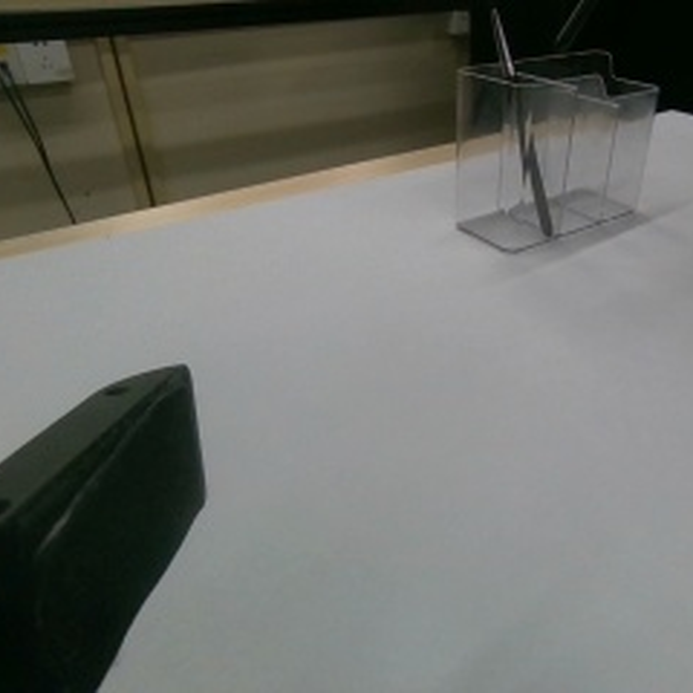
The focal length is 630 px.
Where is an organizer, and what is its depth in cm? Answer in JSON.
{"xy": [552, 122], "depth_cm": 35.9}
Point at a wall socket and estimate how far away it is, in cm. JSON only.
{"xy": [38, 62], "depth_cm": 119.3}
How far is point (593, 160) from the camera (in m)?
0.395
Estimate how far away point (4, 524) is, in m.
0.056
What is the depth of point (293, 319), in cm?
32.6
